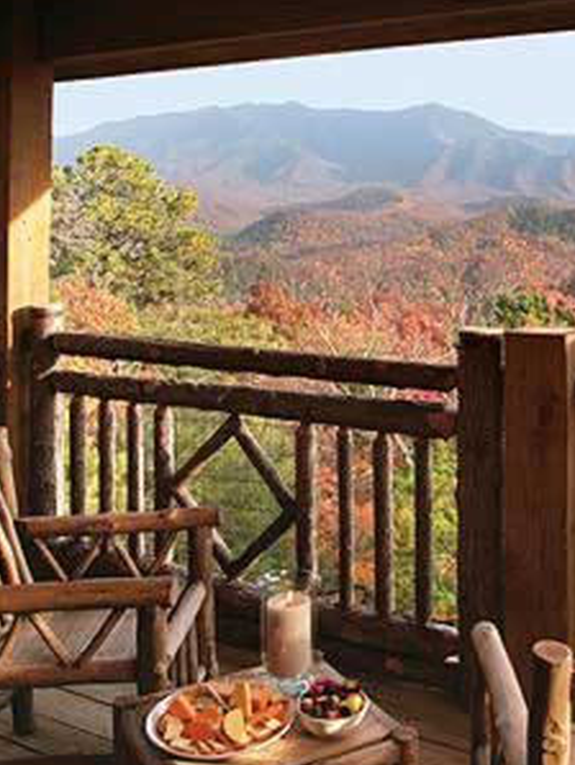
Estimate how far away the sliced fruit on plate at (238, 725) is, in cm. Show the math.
Endpoints: (230, 710), (241, 748)
True size ~ 6.9 cm
Size in the image = sqrt((241 - 230)**2 + (748 - 710)**2) = 40 px
Focal length ~ 1050 px
Distance = focal length * true size / size in the image = 1050 * 6.9 / 40 = 181.1 cm
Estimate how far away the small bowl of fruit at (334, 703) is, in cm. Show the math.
Endpoints: (297, 706), (370, 706)
True size ~ 13.2 cm
Size in the image = 370 - 297 = 73 px
Distance = focal length * true size / size in the image = 1050 * 13.2 / 73 = 189.9 cm
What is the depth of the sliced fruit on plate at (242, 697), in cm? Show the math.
Endpoints: (241, 681), (244, 717)
True size ~ 6.6 cm
Size in the image = sqrt((244 - 241)**2 + (717 - 681)**2) = 36 px
Distance = focal length * true size / size in the image = 1050 * 6.6 / 36 = 192.5 cm
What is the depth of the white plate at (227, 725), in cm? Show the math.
Endpoints: (143, 727), (294, 714)
True size ~ 26.8 cm
Size in the image = sqrt((294 - 143)**2 + (727 - 714)**2) = 152 px
Distance = focal length * true size / size in the image = 1050 * 26.8 / 152 = 185.1 cm
